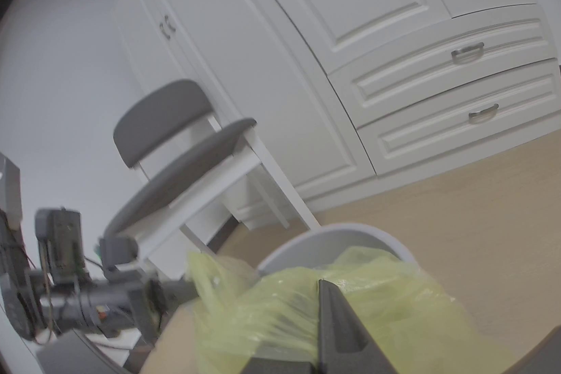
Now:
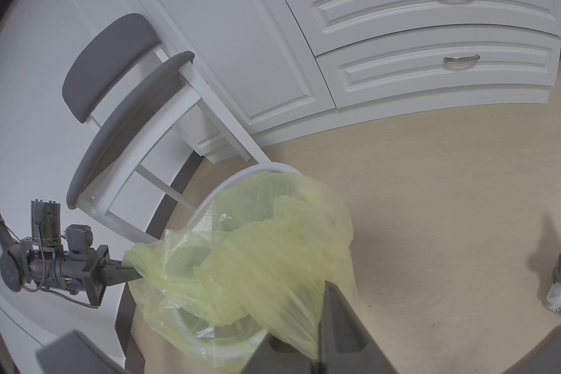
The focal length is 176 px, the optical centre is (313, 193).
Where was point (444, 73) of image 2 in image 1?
[471, 128]
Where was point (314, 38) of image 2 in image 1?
[354, 112]
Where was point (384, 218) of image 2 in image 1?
[443, 277]
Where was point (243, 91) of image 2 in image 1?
[288, 161]
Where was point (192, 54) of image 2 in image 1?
[254, 122]
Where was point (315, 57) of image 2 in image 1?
[356, 129]
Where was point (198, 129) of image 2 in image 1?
[241, 195]
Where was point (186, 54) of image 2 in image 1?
[249, 121]
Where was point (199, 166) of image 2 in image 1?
[233, 232]
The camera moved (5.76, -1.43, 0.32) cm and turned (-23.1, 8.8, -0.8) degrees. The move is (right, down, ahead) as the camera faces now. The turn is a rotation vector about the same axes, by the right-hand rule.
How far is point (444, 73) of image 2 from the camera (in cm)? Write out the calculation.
In image 1: (471, 128)
Lens distortion: too large to triangulate
Depth by eye ~ 36.4 cm
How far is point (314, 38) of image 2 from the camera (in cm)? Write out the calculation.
In image 1: (354, 112)
Lens distortion: too large to triangulate
Depth by eye ~ 36.9 cm
